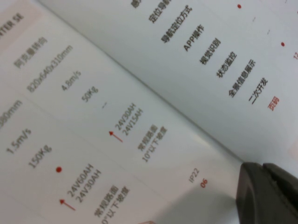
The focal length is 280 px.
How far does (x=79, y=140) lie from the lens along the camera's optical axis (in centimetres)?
10.3

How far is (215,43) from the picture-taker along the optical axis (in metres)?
0.126

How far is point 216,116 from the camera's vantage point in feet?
0.393

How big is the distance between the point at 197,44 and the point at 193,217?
0.072 m

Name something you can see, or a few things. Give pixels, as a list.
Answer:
- paper [92,117]

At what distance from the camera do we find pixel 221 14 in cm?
13.0

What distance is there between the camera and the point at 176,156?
11.2 centimetres

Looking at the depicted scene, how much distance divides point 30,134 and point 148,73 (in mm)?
50

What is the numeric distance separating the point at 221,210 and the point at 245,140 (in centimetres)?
3.1

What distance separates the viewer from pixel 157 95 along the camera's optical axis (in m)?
0.117

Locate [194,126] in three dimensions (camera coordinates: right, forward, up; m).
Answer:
(0.020, 0.119, -0.003)

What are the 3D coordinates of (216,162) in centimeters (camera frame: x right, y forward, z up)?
(2.8, 11.7, -1.8)

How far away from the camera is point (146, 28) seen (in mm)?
119

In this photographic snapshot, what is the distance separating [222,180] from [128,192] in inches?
1.55

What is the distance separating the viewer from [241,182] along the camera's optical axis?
0.106m
